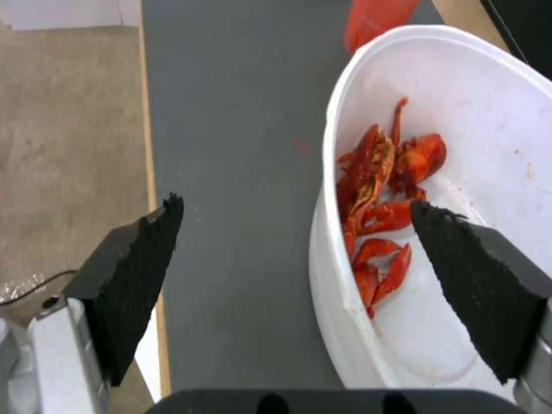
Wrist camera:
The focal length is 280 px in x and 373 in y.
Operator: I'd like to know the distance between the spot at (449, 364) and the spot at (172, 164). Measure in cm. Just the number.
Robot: 24.3
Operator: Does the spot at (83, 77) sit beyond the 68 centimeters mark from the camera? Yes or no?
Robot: Yes.
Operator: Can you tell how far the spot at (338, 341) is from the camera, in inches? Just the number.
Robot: 6.3
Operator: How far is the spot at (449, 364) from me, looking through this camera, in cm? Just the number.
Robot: 20.8
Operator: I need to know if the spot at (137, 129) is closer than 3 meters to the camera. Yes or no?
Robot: Yes.
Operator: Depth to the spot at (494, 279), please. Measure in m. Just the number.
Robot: 0.082
